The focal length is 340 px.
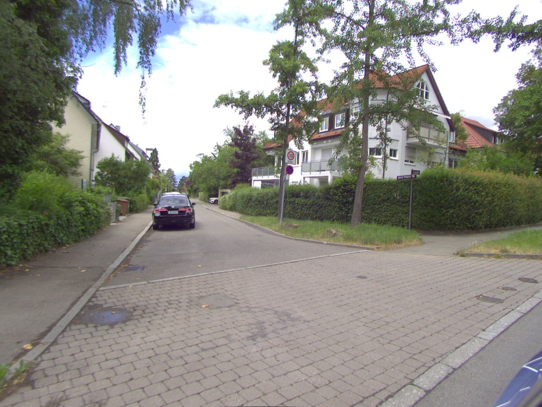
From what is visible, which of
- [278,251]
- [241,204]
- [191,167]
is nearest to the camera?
[278,251]

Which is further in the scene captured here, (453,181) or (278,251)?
(453,181)

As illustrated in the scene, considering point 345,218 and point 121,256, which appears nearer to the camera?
point 121,256

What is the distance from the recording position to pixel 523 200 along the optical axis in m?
17.7

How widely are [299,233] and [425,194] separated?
6.42 meters

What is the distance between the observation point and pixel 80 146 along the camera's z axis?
21951 millimetres

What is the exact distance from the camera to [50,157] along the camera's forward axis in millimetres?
18433

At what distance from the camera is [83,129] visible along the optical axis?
72.2ft

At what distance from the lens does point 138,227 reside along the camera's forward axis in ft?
47.0

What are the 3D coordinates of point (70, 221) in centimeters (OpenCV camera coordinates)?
(-524, 46, 871)

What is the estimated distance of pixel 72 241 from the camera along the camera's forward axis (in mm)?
8923

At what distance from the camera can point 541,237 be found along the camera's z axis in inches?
398

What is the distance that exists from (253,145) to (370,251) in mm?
37660

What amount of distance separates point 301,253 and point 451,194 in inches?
365

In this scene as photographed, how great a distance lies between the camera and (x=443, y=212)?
14.8m

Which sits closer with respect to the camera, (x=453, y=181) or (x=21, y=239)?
(x=21, y=239)

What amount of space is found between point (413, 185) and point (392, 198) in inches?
43.5

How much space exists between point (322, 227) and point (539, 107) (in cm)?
856

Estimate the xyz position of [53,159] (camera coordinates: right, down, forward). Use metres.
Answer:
(-12.09, -2.33, 18.38)

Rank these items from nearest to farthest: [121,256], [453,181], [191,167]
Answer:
[121,256], [453,181], [191,167]

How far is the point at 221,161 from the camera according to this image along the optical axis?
173ft

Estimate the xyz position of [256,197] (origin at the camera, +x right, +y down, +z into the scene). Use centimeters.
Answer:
(-100, -41, 2371)

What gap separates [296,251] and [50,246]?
19.2 ft
